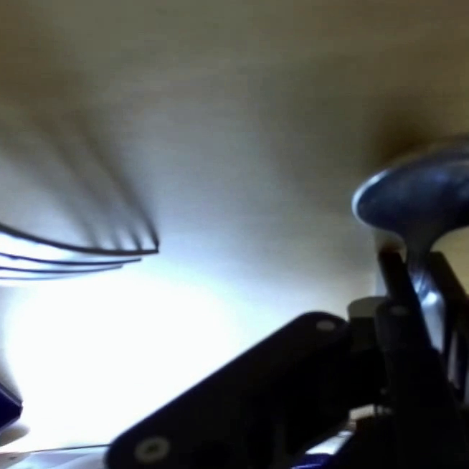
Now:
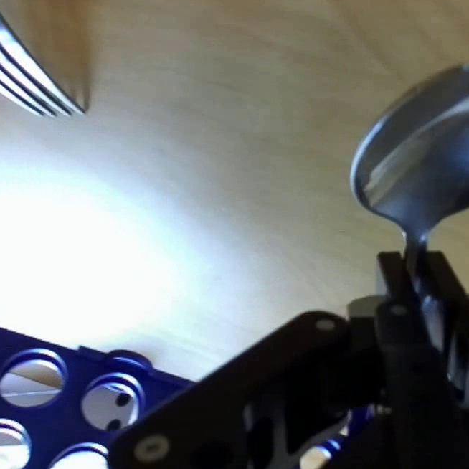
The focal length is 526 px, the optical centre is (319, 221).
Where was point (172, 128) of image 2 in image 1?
[273, 228]
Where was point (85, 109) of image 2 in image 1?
[155, 246]
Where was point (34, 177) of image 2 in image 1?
[116, 318]
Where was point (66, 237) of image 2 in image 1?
[171, 348]
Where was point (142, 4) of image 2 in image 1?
[198, 118]
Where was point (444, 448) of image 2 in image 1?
on the gripper
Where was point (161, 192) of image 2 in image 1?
[272, 285]
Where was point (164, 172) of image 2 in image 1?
[272, 268]
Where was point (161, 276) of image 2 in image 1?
hidden
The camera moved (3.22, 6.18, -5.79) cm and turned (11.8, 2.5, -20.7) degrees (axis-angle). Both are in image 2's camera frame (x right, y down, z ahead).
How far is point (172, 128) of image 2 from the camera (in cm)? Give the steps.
Same point in image 1: (273, 228)
Lens distortion: small
Corrected for the turn = (273, 228) rotated by (-11.8, -2.5, 20.7) degrees = (230, 315)
Disparity in y = 315 - 128 = 187 px
Pixels from centre = 315 - 221 = 94 px
Depth = (focal length * move down - pixels from centre * move ahead) / disparity = (526 * 6.18 - 94 * (-5.79)) / 187 = (3250.68 - (-544.26)) / 187 = 3794.94 / 187 = 20.3 cm
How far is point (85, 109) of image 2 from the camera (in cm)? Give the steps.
Same point in image 1: (155, 246)
Lens distortion: small
Corrected for the turn = (155, 246) rotated by (-11.8, -2.5, 20.7) degrees = (108, 289)
Disparity in y = 289 - 109 = 180 px
Pixels from centre = 289 - 221 = 68 px
Depth = (focal length * move down - pixels from centre * move ahead) / disparity = (526 * 6.18 - 68 * (-5.79)) / 180 = (3250.68 - (-393.72)) / 180 = 3644.4 / 180 = 20.2 cm
